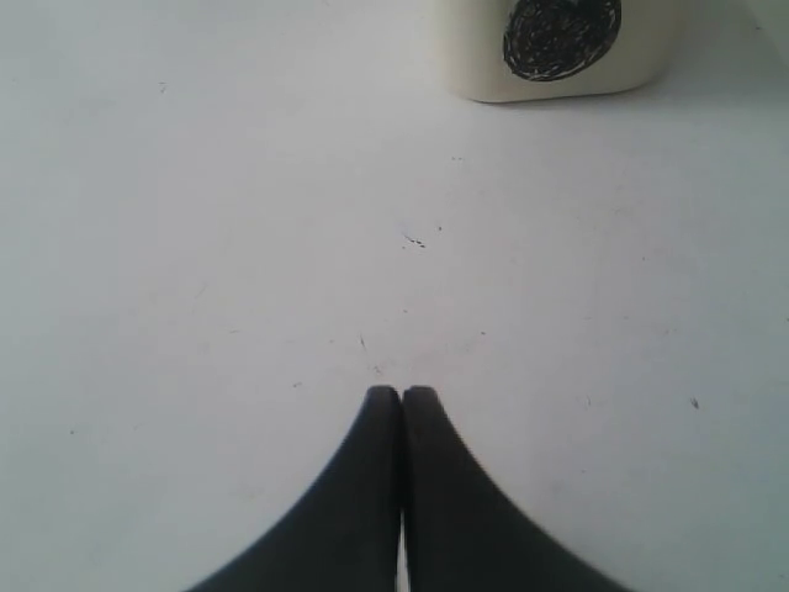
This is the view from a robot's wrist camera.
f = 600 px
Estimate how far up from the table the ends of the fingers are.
I'd estimate 4.5 inches.

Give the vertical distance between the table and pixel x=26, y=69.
It's 0.0 inches up.

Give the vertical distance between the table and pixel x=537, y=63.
Its height is 1.4 inches.

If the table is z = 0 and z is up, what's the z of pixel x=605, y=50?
Its height is 1.6 inches.

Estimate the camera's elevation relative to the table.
The camera is at 8.8 inches.

